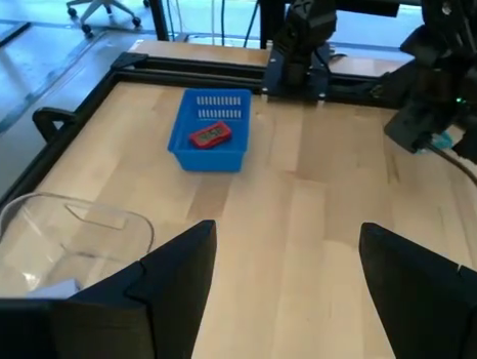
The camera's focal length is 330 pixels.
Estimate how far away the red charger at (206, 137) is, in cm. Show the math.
Physical size: about 6.6 cm
Edge pixels: (193, 144), (228, 128)
Size in pixels = sqrt((228 - 193)^2 + (144 - 128)^2) = 38 px
Distance from the camera = focal length * physical size / size in pixels = 330 * 6.6 / 38 = 57.3 cm
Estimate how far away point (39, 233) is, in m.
0.444
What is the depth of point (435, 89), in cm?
40.4
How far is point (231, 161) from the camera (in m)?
0.492
